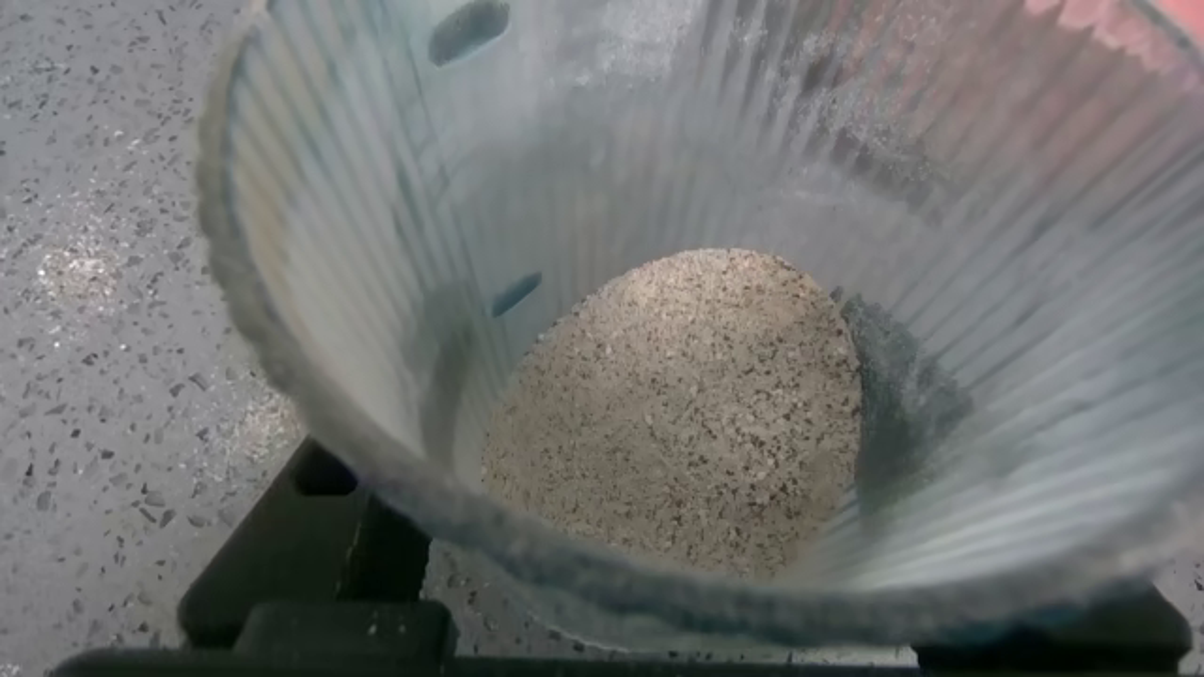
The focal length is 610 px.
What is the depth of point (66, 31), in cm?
19.6
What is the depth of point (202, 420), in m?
0.147
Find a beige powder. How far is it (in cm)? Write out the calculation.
Pixel: (674, 429)
Edge pixels: (521, 361), (856, 441)
Apparent span = sqrt((856 - 521)^2 + (441 - 361)^2) = 344 px
Physical span ≈ 8.2 cm
Depth = focal length * physical span / apparent span = 610 * 8.2 / 344 = 14.5 cm
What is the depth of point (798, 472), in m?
0.139
